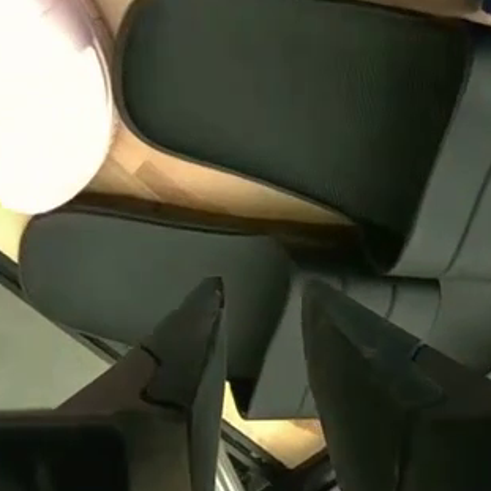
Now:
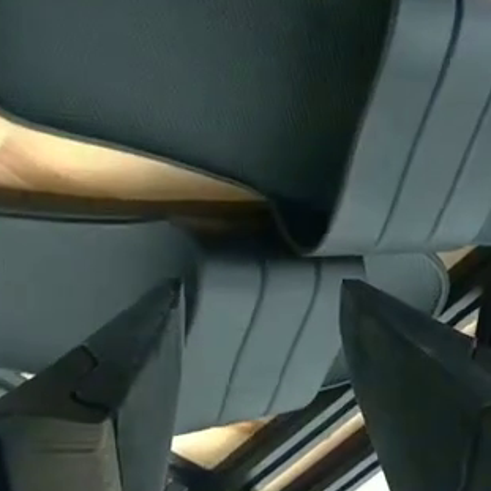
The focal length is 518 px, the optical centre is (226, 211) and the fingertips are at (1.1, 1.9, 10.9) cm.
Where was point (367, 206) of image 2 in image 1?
[438, 233]
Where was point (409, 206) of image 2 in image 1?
[480, 236]
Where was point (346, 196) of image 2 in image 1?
[419, 223]
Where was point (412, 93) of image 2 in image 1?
[484, 137]
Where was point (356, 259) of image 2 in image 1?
[431, 282]
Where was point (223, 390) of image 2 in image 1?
[303, 387]
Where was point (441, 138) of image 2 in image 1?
out of view
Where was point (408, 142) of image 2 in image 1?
[480, 178]
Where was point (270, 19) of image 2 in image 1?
[367, 74]
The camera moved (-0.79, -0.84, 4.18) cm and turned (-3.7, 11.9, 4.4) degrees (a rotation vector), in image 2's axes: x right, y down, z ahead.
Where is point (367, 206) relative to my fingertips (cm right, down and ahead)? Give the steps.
Match in image 1: (438, 233)
Lens distortion: small
Without the rotation = (438, 233) rotated by (3.7, -11.9, -4.4) degrees = (321, 188)
Shift in x = 321 - 367 = -46 px
Pixels from centre = 321 - 226 = 95 px
Depth = (focal length · move right - pixels from centre · move ahead) / shift = (518 · (-0.79) - 95 · 4.18) / (-46) = (-409.22 - 397.1) / (-46) = -806.32 / (-46) = 17.5 cm
Right of the camera = (x - centre x) · depth / focal length = (367 - 226) · 17.5 / 518 = 4.8 cm
Down from the camera = (y - centre y) · depth / focal length = (206 - 211) · 17.5 / 518 = -0.2 cm
Offset = (right, down, depth) - fingertips = (4.8, -0.2, 17.5) - (1.1, 1.9, 10.9) = (3.7, -2.1, 6.6) cm
Between the fingers? no
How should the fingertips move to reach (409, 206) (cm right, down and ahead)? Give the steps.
Match in image 1: (480, 236)
Lens distortion: small
Without the rotation = (480, 236) rotated by (3.7, -11.9, -4.4) degrees = (357, 188)
Shift in x = 357 - 409 = -52 px
Pixels from centre = 357 - 226 = 131 px
Depth = (focal length · move right - pixels from centre · move ahead) / shift = (518 · (-0.79) - 131 · 4.18) / (-52) = (-409.22 - 547.58) / (-52) = -956.8 / (-52) = 18.4 cm
Right of the camera = (x - centre x) · depth / focal length = (409 - 226) · 18.4 / 518 = 6.5 cm
Down from the camera = (y - centre y) · depth / focal length = (206 - 211) · 18.4 / 518 = -0.2 cm
Offset = (right, down, depth) - fingertips = (6.5, -0.2, 18.4) - (1.1, 1.9, 10.9) = (5.4, -2.1, 7.5) cm
Between the fingers? no
